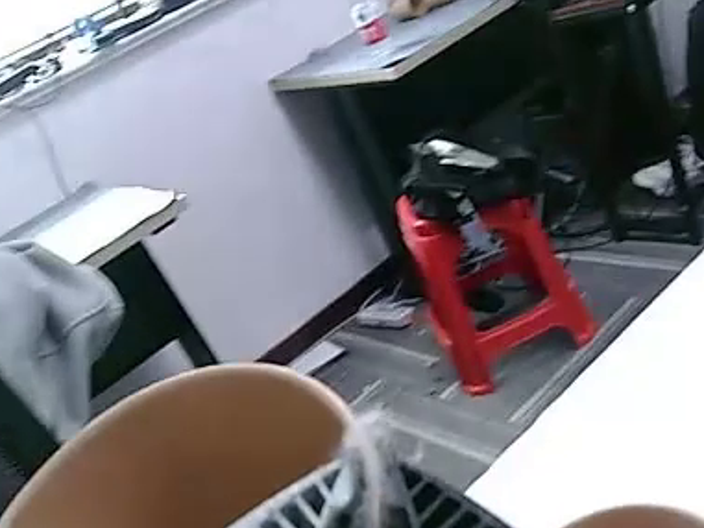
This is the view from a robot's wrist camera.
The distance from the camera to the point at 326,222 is 7.7 feet.
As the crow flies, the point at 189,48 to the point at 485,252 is 2.9 feet.
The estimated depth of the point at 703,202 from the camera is 6.5 feet.
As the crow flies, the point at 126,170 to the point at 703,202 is 4.6 feet.
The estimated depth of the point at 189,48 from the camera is 7.0 feet.
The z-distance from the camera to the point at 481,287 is 6.5 feet.
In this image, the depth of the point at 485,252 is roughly 6.5 feet.
